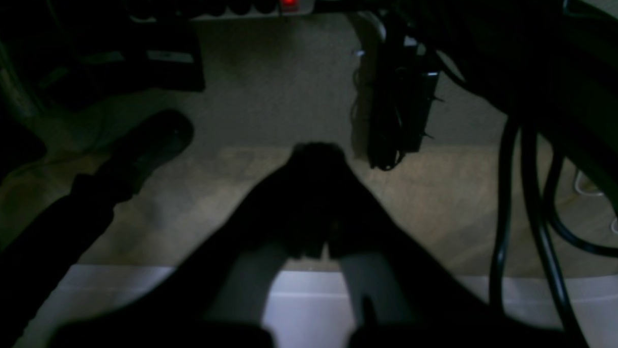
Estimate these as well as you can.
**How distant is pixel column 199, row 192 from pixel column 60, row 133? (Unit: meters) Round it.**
0.40 meters

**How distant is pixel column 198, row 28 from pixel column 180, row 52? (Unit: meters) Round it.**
0.06 meters

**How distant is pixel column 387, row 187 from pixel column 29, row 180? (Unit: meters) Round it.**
1.13 meters

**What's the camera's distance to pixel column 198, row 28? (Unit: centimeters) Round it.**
56 centimeters

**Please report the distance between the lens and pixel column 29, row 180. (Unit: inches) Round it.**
35 inches

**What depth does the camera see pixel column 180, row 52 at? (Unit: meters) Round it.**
0.57 meters

